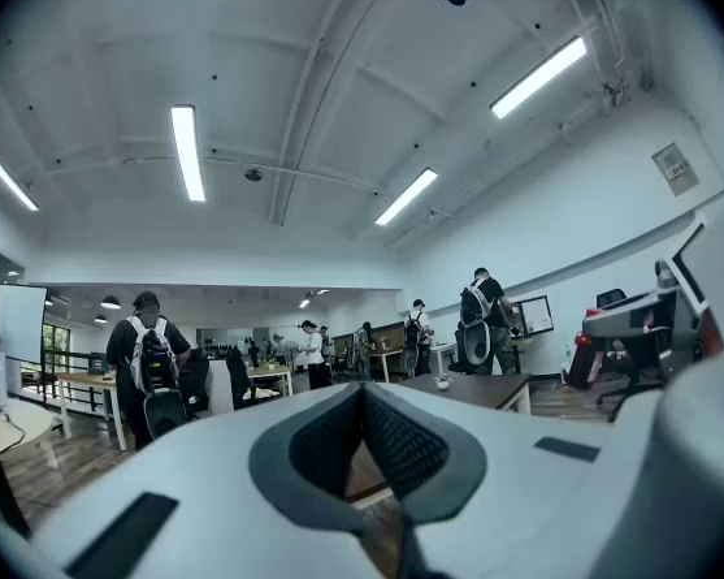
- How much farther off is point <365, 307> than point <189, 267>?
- approximately 3.61 m
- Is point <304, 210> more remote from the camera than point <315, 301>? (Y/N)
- N
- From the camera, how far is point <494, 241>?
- approximately 2.76 m
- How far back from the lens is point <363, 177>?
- approximately 2.78 m
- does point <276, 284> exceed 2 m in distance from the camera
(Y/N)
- Y
